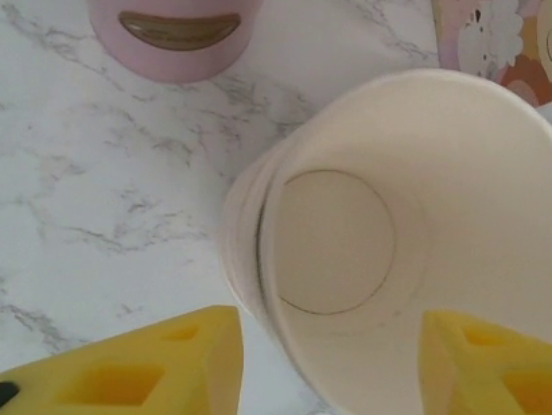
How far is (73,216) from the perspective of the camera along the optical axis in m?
0.328

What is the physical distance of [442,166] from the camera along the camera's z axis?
0.579ft

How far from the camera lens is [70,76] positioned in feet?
1.090

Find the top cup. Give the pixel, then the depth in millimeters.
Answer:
(424, 240), 209 millimeters

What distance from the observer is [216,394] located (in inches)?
3.18

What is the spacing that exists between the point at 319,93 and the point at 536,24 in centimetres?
14.6

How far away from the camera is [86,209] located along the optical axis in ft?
1.080

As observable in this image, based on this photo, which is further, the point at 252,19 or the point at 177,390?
the point at 252,19

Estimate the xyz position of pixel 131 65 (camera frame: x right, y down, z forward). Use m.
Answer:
(-0.088, -0.087, 0.327)

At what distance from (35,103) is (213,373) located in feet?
0.971

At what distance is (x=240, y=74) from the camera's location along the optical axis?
353mm

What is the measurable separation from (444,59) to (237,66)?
0.154m

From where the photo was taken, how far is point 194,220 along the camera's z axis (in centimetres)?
34.1

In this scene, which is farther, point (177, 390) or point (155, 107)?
point (155, 107)

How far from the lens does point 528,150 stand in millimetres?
138

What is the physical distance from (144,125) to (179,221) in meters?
0.064

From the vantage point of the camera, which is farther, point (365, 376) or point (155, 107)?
point (155, 107)

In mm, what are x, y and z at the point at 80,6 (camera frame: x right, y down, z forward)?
(-123, -127, 335)
